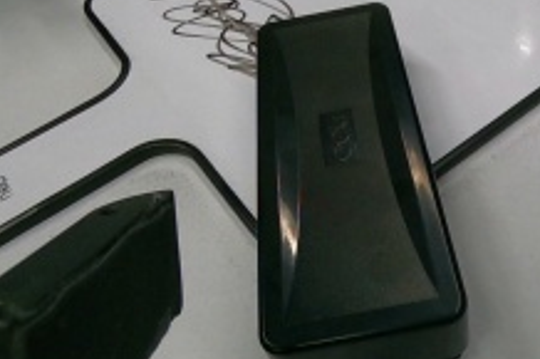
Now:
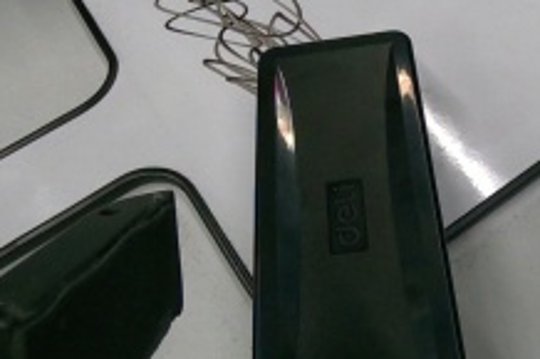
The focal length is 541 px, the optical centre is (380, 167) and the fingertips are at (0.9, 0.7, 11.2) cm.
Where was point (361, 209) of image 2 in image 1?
[352, 130]
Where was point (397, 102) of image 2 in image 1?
[379, 52]
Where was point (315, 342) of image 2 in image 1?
[314, 227]
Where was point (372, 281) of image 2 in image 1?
[364, 181]
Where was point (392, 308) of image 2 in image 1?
[383, 199]
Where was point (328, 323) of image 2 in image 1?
[325, 217]
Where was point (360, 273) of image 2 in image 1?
[353, 177]
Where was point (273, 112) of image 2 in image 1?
[269, 69]
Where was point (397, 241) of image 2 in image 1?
[384, 151]
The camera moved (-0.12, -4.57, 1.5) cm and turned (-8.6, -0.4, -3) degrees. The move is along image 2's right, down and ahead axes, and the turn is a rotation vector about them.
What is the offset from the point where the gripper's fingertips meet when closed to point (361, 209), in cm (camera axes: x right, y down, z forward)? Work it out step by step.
Same point in image 1: (352, 130)
Lens distortion: small
With the camera's turn undone = (352, 130) rotated by (8.6, 0.4, 3) degrees = (359, 46)
Disparity in y = 46 - 209 = -163 px
Pixels from centre = 46 - 167 = -121 px
Depth = (focal length * move down - pixels from centre * move ahead) / disparity = (541 * (-4.57) - (-121) * 1.5) / (-163) = (-2472.37 - (-181.5)) / (-163) = -2290.87 / (-163) = 14.1 cm
Right of the camera = (x - centre x) * depth / focal length = (361 - 380) * 14.1 / 541 = -0.5 cm
Down from the camera = (y - centre y) * depth / focal length = (209 - 167) * 14.1 / 541 = 1.1 cm
Offset = (right, down, depth) - fingertips = (-0.5, 1.1, 14.1) - (0.9, 0.7, 11.2) = (-1.4, 0.4, 2.9) cm
If I closed now, would that point be between the fingertips? no
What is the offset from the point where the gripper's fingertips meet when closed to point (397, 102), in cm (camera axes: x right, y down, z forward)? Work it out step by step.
Same point in image 1: (379, 52)
Lens distortion: small
With the camera's turn undone = (379, 52) rotated by (8.6, 0.4, 3) degrees = (391, -36)
Disparity in y = -36 - 102 = -138 px
Pixels from centre = -36 - 167 = -203 px
Depth = (focal length * move down - pixels from centre * move ahead) / disparity = (541 * (-4.57) - (-203) * 1.5) / (-138) = (-2472.37 - (-304.5)) / (-138) = -2167.87 / (-138) = 15.7 cm
Right of the camera = (x - centre x) * depth / focal length = (397 - 380) * 15.7 / 541 = 0.5 cm
Down from the camera = (y - centre y) * depth / focal length = (102 - 167) * 15.7 / 541 = -1.9 cm
Offset = (right, down, depth) - fingertips = (0.5, -1.9, 15.7) - (0.9, 0.7, 11.2) = (-0.4, -2.6, 4.5) cm
If I closed now, would that point be between the fingertips? no
